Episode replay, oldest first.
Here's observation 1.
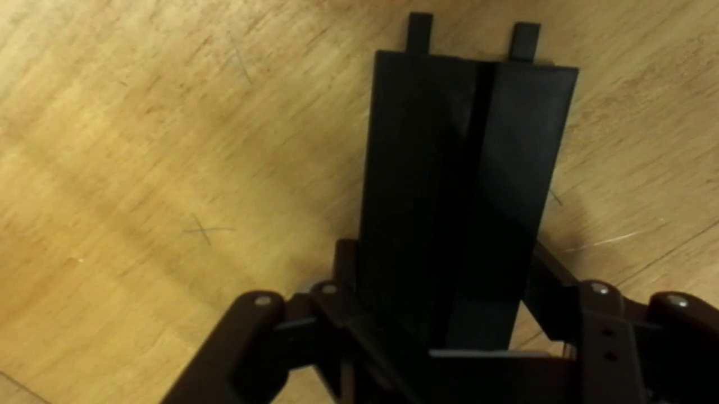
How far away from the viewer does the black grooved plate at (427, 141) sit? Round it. 0.13m
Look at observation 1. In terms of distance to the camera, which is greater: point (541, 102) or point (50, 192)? point (50, 192)
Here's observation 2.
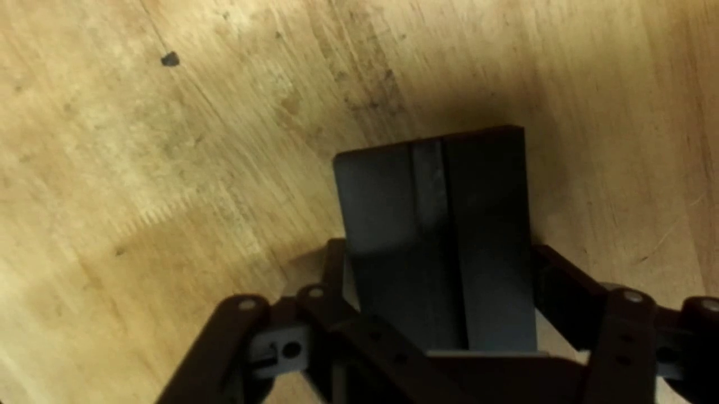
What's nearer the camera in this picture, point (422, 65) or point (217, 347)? point (217, 347)
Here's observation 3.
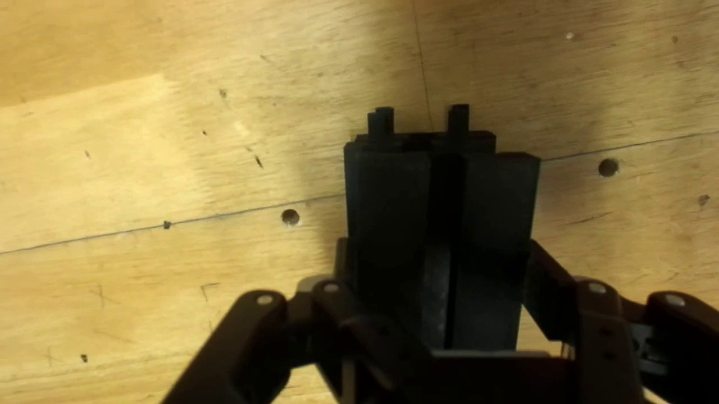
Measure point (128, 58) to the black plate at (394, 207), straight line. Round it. 0.16m
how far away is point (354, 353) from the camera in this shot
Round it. 0.10m
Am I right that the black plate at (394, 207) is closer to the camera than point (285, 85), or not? yep
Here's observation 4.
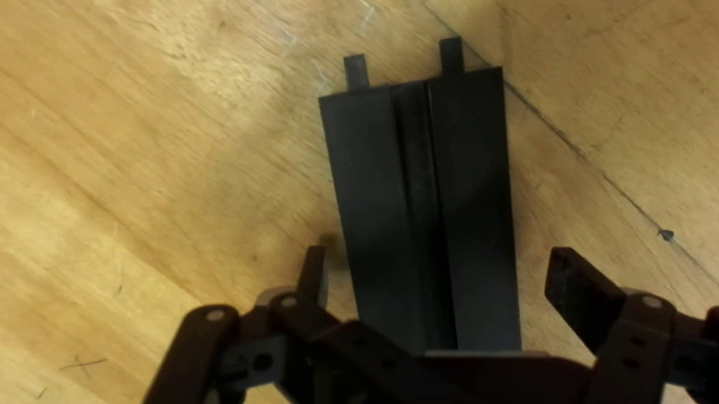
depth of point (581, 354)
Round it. 0.18m
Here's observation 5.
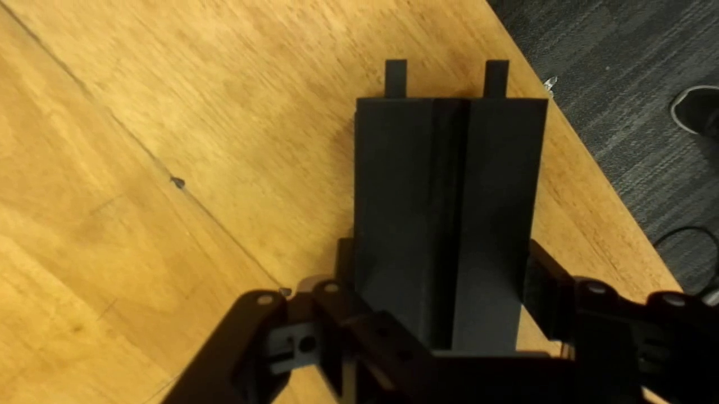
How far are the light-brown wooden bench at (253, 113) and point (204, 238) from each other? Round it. 0.06m
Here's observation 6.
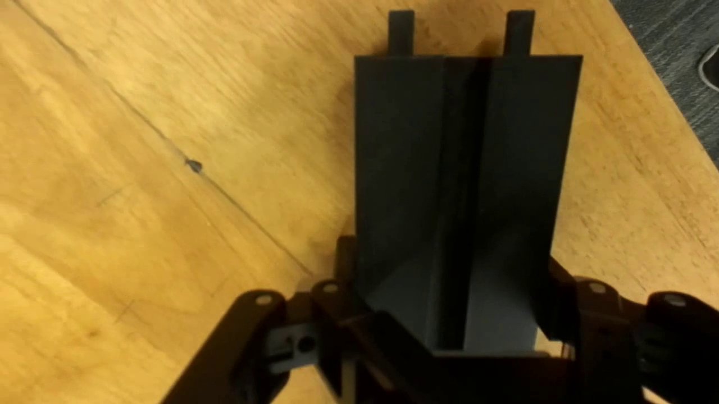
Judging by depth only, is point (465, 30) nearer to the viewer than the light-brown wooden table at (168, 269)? yep
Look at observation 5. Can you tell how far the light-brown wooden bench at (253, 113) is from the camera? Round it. 0.17m
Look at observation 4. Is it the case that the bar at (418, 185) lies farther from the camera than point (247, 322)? yep
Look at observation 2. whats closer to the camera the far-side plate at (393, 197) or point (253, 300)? point (253, 300)
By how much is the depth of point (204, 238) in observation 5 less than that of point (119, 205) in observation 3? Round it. 0.04m
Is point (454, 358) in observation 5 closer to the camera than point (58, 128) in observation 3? yep
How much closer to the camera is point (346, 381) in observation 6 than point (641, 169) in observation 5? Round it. 0.95m
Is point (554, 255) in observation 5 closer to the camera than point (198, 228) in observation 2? nope
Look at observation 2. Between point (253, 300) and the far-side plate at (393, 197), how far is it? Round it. 0.06m
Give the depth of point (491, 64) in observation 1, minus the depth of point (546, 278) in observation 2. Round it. -0.02m
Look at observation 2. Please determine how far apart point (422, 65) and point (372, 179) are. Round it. 0.04m
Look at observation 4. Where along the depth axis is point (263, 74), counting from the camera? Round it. 0.16m
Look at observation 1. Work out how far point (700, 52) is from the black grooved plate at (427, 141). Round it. 0.09m
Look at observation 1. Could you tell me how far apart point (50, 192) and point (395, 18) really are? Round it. 0.14m
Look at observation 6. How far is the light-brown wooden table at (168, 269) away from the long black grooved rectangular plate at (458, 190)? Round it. 0.12m
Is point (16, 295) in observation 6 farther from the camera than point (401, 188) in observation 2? yep
